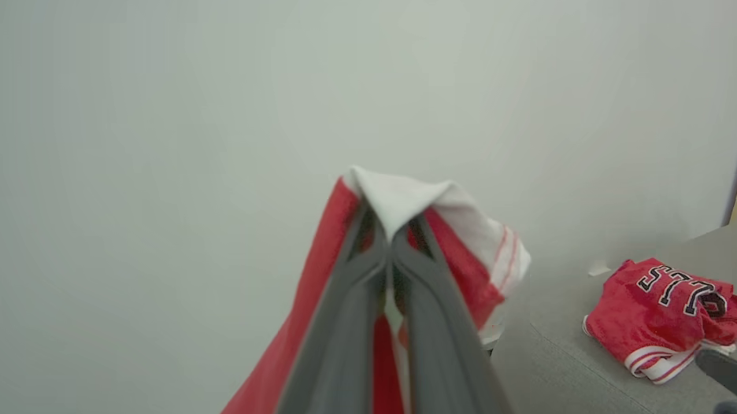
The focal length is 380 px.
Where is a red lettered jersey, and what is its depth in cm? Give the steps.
Location: (667, 311)
Edges: (625, 366), (702, 278)
Span in pixels = √((702 − 625)² + (366 − 278)²) = 117 px
True span ≈ 14.7 cm
Depth = focal length × true span / span in pixels = 380 × 14.7 / 117 = 47.7 cm
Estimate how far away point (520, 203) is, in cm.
86.9
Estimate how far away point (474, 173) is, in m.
0.779
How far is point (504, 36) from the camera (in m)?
0.729
